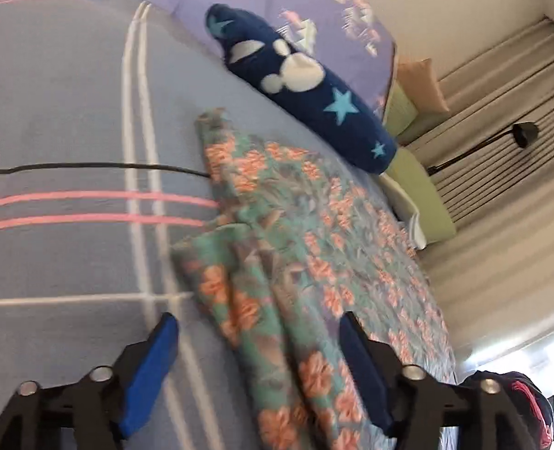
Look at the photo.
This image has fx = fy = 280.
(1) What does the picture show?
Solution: A wide-angle view of a crumpled floral cloth spread over a grey striped surface, with a dark blue star-patterned item and cushions behind it and gripper fingers at the bottom edge.
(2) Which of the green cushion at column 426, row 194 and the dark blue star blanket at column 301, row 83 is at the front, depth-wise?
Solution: dark blue star blanket
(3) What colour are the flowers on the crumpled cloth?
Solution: The flowers are orange.
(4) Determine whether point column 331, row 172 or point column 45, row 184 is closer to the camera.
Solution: point column 45, row 184
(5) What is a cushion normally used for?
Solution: Resting or leaning on comfortably
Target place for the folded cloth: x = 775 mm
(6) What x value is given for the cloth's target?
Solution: 775 mm
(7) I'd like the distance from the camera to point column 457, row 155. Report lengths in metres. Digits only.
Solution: 1.337
